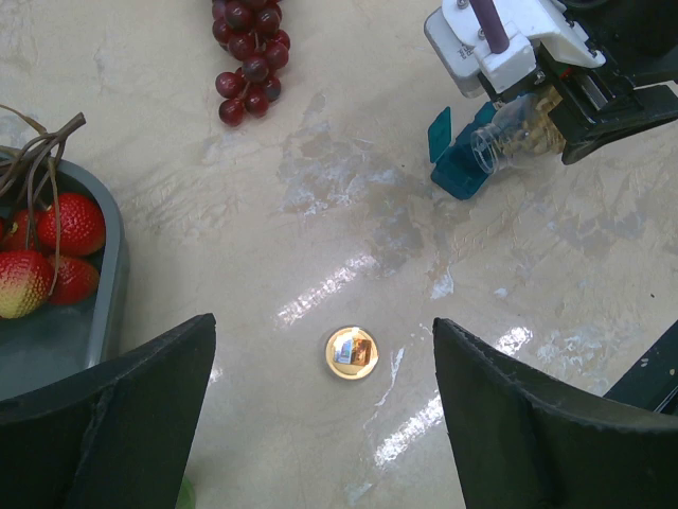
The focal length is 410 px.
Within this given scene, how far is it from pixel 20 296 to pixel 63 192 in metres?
0.076

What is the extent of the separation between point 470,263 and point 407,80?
0.177 m

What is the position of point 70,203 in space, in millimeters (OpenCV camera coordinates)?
(-173, -34, 257)

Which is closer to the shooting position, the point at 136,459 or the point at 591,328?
the point at 136,459

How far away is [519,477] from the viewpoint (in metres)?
0.077

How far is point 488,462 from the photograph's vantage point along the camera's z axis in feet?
0.304

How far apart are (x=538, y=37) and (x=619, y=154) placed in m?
0.257

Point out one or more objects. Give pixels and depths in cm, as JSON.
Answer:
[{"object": "fruit tray", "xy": [106, 286], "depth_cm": 24.1}, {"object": "small gold cap", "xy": [351, 352], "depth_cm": 29.1}]

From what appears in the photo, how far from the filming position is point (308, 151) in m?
0.347

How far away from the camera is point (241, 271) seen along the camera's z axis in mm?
315

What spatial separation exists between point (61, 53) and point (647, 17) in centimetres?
42.5

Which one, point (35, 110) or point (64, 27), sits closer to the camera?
point (35, 110)

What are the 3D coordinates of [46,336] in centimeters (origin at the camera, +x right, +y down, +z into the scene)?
(-21.2, 5.6, 28.8)

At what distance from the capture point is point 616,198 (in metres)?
0.359

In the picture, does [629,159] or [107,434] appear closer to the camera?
[107,434]

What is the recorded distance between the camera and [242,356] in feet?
0.978

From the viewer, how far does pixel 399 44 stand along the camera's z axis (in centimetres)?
38.5

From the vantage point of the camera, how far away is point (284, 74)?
0.365 metres
